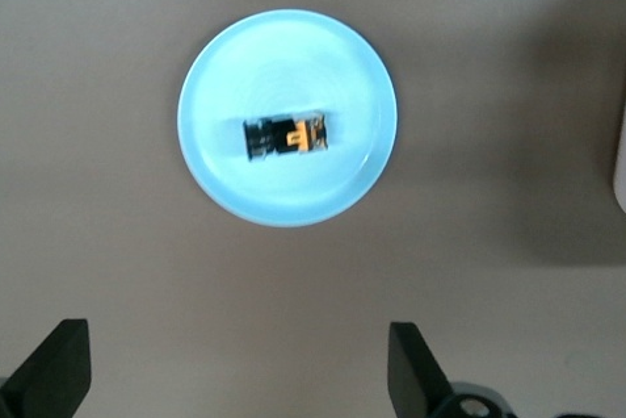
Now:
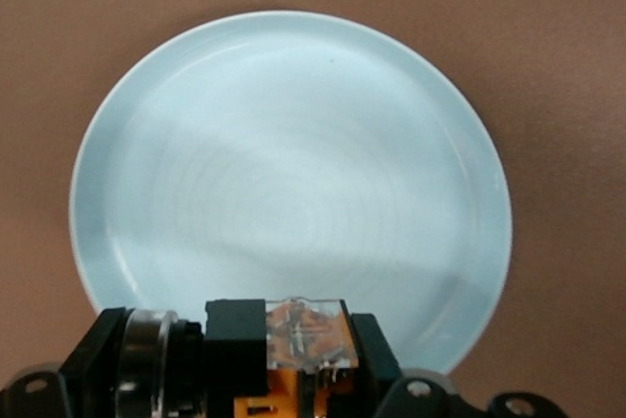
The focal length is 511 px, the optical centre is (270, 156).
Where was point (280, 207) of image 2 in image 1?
[281, 108]
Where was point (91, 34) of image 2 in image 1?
[159, 66]
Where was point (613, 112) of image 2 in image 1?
[409, 0]
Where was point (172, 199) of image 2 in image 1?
[229, 128]
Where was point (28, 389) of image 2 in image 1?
on the gripper
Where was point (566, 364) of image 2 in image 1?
[448, 127]
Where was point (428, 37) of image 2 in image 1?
[314, 2]
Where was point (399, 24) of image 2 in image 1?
[299, 1]
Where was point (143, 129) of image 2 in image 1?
[203, 99]
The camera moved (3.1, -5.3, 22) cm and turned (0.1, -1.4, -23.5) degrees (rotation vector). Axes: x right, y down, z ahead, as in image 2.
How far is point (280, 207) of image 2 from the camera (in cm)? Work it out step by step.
Match in image 1: (281, 108)
Lens distortion: small
Without the rotation = (281, 108) rotated by (-0.1, 1.4, 23.5) degrees = (311, 120)
Disparity in y = 120 - 207 = -87 px
Pixels from centre = 120 - 156 = -36 px
Depth = (focal length * move down - pixels from centre * move ahead) / disparity = (511 * (-5.3) - (-36) * 22) / (-87) = (-2708.3 - (-792)) / (-87) = -1916.3 / (-87) = 22.0 cm
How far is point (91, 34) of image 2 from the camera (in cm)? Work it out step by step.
Match in image 1: (159, 66)
Lens distortion: small
Without the rotation = (159, 66) rotated by (-0.1, 1.4, 23.5) degrees = (216, 33)
Disparity in x = 216 - 91 = 125 px
Pixels from centre = 216 - 270 = -54 px
Depth = (focal length * move right - pixels from centre * move ahead) / disparity = (511 * 3.1 - (-54) * 22) / 125 = (1584.1 - (-1188)) / 125 = 2772.1 / 125 = 22.2 cm
